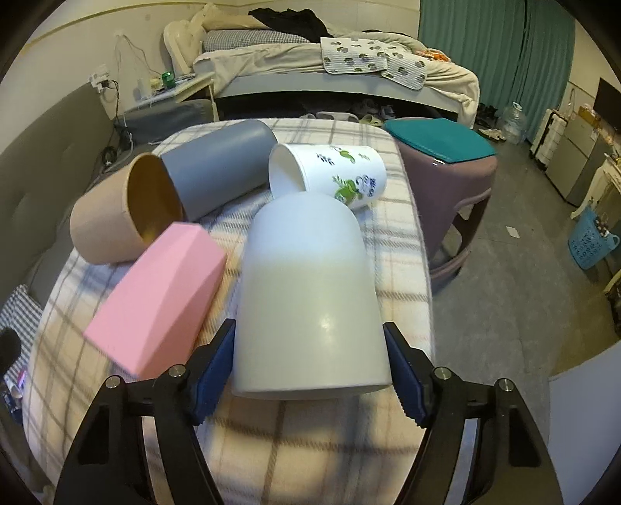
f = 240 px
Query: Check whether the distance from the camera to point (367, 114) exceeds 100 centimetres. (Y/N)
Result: Y.
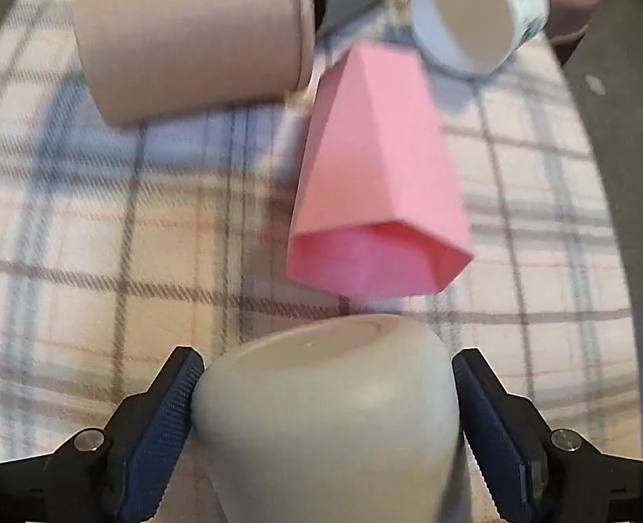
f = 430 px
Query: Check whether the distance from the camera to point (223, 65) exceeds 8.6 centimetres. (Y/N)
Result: Y.
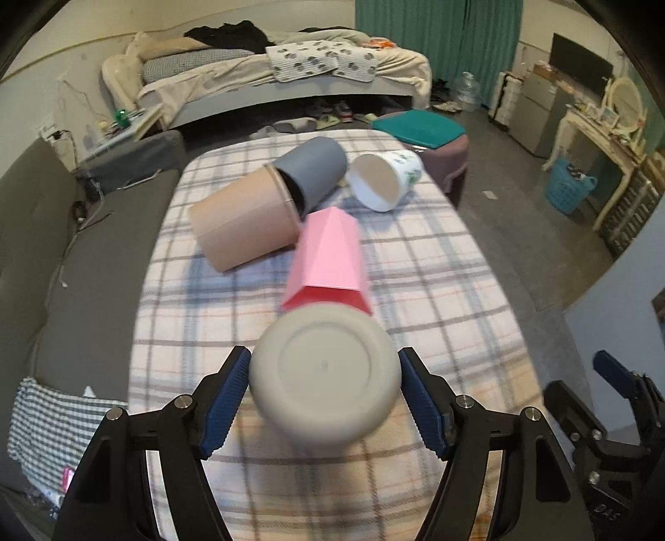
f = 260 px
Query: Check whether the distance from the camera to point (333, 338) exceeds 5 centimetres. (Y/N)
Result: Y.
